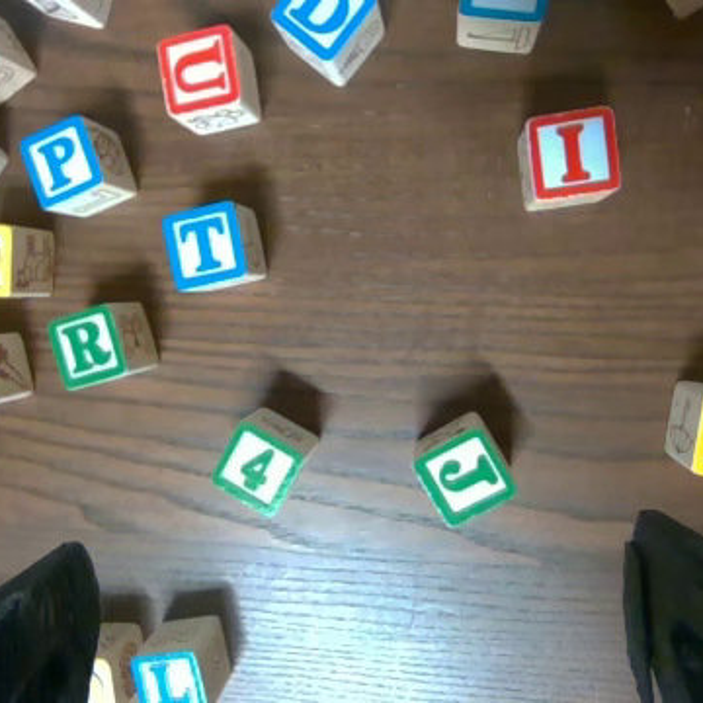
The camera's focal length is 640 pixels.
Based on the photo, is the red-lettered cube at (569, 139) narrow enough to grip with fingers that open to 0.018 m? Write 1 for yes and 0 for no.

0

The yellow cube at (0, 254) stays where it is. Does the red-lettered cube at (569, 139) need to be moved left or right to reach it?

left

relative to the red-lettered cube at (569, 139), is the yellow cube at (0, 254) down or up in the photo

down

